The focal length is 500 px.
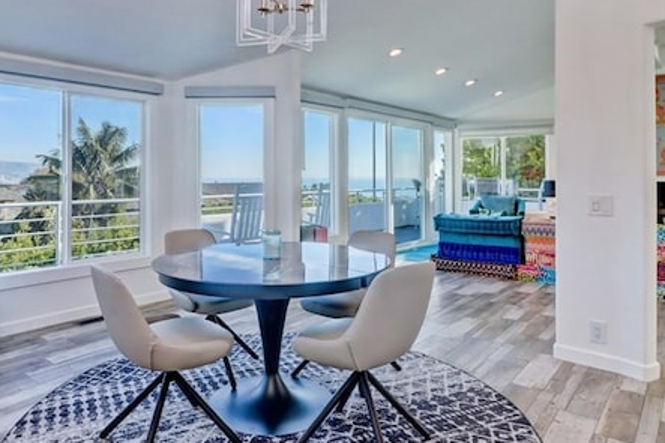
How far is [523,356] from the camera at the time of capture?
348cm

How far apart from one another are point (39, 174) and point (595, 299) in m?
4.20

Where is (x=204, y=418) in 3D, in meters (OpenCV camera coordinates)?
(-0.64, 0.97, 2.50)

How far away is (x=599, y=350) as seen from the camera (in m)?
3.31

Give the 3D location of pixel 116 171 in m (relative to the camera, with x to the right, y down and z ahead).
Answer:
(-2.03, -0.46, 4.48)

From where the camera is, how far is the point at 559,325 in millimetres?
3470

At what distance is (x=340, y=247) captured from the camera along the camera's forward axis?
2.99m

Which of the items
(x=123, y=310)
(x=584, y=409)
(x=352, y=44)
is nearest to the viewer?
(x=123, y=310)

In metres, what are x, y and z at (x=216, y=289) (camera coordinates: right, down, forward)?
(-0.48, 0.27, 2.05)

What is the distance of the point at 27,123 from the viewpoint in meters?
3.85

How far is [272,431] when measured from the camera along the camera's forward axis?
2.39 meters

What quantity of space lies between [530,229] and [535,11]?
236 cm

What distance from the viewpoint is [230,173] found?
492 centimetres

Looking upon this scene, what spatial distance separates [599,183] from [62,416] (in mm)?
3313

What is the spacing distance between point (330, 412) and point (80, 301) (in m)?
2.75

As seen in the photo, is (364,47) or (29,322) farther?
(364,47)

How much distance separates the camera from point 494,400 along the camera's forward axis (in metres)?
2.79

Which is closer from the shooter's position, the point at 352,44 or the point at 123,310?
the point at 123,310

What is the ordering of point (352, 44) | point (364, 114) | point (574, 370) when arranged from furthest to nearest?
point (364, 114), point (352, 44), point (574, 370)

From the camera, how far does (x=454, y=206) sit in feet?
32.8

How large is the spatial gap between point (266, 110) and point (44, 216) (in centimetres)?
222

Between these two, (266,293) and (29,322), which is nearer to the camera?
(266,293)

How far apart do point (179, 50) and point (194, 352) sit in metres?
2.94
